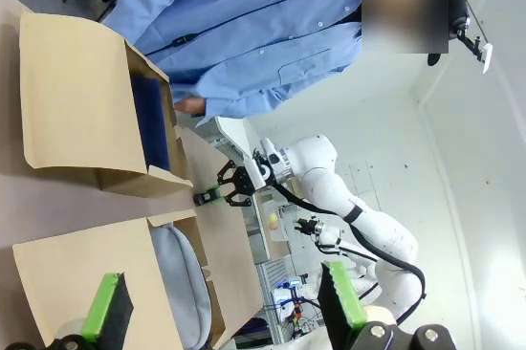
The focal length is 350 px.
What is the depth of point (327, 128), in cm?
369.6
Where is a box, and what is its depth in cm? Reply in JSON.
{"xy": [78, 64], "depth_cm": 40.8}
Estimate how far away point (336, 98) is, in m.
3.522
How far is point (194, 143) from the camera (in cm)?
99.1
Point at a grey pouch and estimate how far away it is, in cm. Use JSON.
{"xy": [186, 290], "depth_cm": 48.8}
